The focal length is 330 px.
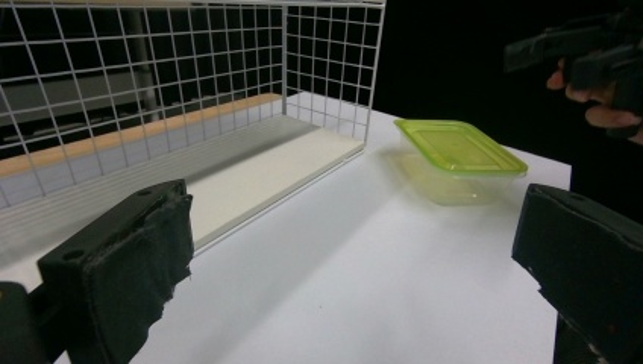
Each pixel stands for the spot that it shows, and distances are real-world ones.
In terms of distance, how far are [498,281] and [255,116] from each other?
1.346ft

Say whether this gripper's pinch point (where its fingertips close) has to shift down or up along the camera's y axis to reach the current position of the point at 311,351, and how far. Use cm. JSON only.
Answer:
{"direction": "down", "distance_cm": 10.0}

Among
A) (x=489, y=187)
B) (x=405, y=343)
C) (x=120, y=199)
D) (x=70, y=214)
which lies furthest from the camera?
(x=489, y=187)

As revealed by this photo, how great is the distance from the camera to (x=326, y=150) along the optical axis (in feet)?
1.434

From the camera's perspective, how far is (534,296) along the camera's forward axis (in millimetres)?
261

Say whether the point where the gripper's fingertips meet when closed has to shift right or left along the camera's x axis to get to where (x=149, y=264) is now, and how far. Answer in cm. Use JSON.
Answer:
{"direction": "left", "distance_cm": 4.5}

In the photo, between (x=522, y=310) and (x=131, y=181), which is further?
(x=131, y=181)

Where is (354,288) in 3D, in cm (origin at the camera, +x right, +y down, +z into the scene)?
(2.5, 8.3, 25.5)

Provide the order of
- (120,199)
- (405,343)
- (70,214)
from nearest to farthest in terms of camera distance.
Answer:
(405,343) < (70,214) < (120,199)

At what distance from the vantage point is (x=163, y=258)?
72 mm

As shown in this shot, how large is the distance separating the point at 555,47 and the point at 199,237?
35.6 centimetres

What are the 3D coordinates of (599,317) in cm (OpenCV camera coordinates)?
(5.8, 2.8, 6.9)

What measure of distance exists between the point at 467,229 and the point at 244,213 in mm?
221

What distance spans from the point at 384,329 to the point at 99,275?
8.21 inches

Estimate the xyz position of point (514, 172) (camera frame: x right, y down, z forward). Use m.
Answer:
(0.206, -0.011, 0.348)

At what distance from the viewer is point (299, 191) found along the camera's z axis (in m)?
0.368

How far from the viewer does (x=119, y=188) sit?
324 millimetres

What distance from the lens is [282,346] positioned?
0.210 meters

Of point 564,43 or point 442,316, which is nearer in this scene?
point 442,316

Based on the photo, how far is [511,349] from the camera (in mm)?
219

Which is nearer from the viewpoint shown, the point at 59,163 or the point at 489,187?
the point at 59,163

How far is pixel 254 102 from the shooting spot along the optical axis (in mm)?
596

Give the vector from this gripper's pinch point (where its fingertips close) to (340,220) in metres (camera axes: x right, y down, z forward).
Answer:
(0.009, 0.031, 0.216)

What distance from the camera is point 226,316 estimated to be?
22.6 cm

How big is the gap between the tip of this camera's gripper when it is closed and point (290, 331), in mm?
144

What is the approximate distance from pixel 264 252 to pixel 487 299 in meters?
0.183

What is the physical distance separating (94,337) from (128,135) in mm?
435
